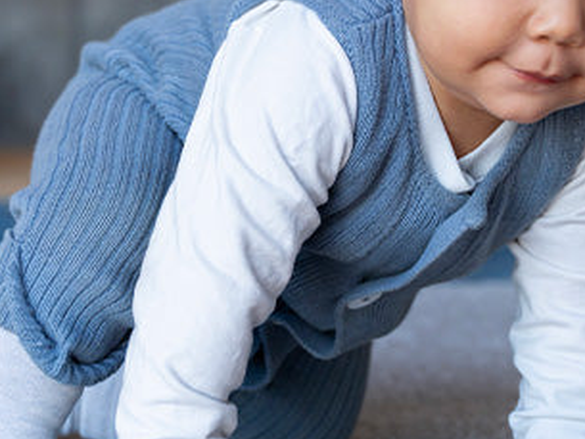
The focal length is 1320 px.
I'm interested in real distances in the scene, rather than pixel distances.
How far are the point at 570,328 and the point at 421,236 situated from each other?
0.12 m

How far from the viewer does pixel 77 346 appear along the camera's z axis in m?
0.77

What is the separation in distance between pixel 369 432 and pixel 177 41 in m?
0.35

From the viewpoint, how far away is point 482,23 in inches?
25.5

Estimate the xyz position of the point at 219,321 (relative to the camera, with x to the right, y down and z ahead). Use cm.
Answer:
(-4, 5, 67)

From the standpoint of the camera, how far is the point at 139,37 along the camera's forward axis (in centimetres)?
84

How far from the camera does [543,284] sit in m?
0.81

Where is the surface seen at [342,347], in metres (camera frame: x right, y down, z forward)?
(0.03, 0.08, 0.82)

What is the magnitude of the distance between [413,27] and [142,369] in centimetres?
23

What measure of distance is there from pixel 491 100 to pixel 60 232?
258 millimetres

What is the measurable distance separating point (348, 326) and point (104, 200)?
17cm

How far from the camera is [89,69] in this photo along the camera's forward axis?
85 centimetres

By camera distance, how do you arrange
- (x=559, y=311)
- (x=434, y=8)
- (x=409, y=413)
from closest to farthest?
(x=434, y=8), (x=559, y=311), (x=409, y=413)

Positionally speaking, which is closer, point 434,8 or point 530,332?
point 434,8

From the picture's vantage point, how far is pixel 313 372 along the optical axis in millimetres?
897

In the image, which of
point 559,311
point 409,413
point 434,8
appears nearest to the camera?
point 434,8

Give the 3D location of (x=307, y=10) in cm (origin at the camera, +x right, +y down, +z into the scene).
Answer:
(1, -12, 73)

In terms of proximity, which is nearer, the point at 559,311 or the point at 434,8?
the point at 434,8

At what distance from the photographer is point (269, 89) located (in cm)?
69

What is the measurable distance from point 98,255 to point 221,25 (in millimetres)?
160

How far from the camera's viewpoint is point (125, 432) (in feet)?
2.24

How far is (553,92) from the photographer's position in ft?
2.19
